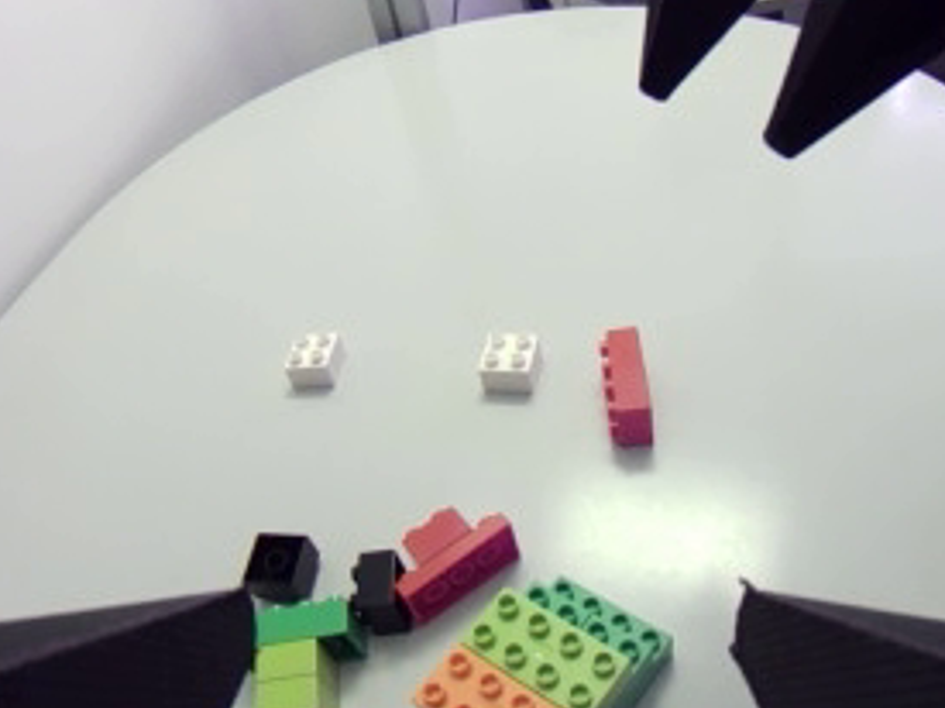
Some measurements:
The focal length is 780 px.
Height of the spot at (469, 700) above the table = 6 cm
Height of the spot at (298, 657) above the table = 3 cm
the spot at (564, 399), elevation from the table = 0 cm
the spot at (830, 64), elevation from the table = 25 cm
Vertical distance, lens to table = 34 cm
